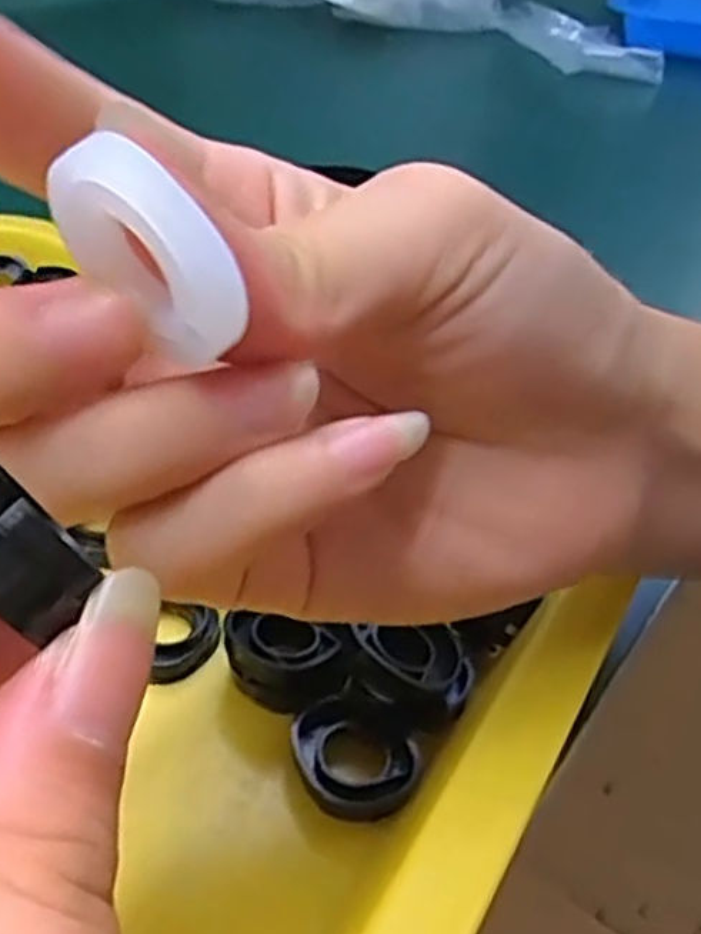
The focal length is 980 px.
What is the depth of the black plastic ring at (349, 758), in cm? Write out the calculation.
Edge pixels: (292, 758), (423, 758)
True size ≈ 2.7 cm
Size in pixels = 423 - 292 = 131 px
Depth = focal length * true size / size in pixels = 980 * 2.7 / 131 = 20.2 cm
